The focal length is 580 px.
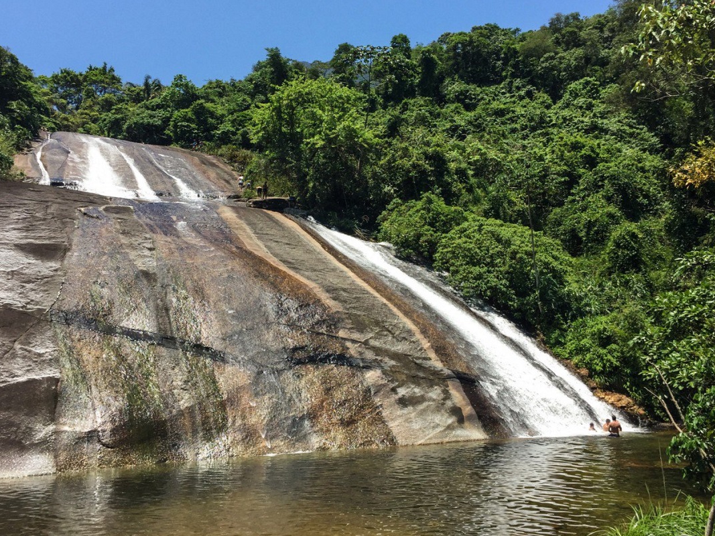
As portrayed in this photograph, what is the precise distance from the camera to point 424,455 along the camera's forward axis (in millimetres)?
14815

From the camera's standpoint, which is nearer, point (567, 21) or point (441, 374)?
point (441, 374)

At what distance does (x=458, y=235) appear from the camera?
98.8 feet

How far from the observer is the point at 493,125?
5279 centimetres

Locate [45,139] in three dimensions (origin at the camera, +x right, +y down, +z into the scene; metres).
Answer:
(-23.36, -9.65, 42.96)

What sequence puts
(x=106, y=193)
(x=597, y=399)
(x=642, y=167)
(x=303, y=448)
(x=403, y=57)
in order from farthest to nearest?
(x=403, y=57) > (x=642, y=167) > (x=106, y=193) > (x=597, y=399) > (x=303, y=448)

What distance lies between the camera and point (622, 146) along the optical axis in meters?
44.8

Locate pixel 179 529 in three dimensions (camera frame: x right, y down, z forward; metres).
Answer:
(-2.74, 4.02, 8.86)

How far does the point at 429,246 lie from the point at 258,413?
17.3m

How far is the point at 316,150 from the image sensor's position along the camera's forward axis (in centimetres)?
3443

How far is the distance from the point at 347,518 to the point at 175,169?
113 ft

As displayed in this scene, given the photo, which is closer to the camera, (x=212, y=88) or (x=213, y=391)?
(x=213, y=391)

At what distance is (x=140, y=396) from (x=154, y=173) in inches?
1030

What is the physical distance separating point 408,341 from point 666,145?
38.6 m

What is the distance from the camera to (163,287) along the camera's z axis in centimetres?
1841

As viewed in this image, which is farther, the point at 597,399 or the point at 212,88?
the point at 212,88

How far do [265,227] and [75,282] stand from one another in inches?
394

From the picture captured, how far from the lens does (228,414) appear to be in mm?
15440

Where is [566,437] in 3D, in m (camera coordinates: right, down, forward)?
(6.58, 5.35, 18.39)

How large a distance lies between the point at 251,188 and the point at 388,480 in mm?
26513

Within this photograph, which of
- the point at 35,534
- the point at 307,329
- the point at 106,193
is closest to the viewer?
the point at 35,534

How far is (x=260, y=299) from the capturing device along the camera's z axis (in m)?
19.0

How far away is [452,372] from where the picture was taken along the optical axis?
1912 cm
